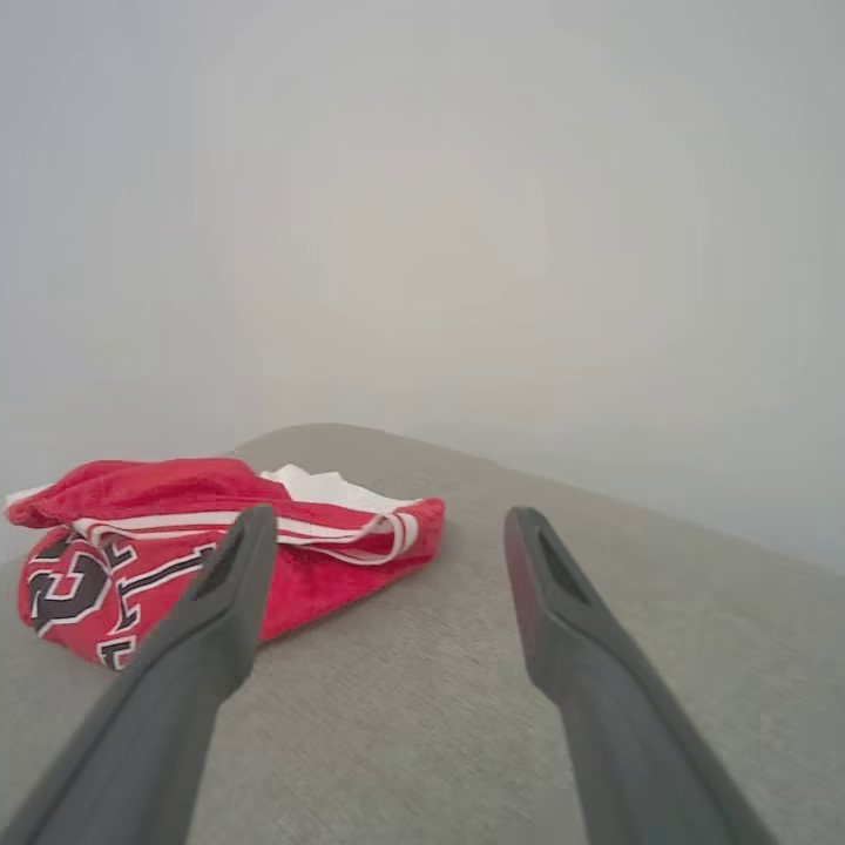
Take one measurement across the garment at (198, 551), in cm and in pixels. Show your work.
Physical size ≈ 24.5 cm
Endpoints: (21, 577), (443, 517)
Size in the image = sqrt((443 - 21)^2 + (577 - 517)^2) = 426 px
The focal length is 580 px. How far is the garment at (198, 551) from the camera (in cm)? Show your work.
Depth = focal length * physical size / size in the image = 580 * 24.5 / 426 = 33.4 cm
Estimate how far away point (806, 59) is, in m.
0.350
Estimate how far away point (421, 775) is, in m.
0.234
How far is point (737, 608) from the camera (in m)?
0.299
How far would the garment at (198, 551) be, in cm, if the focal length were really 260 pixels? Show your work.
Depth = focal length * physical size / size in the image = 260 * 24.5 / 426 = 15.0 cm
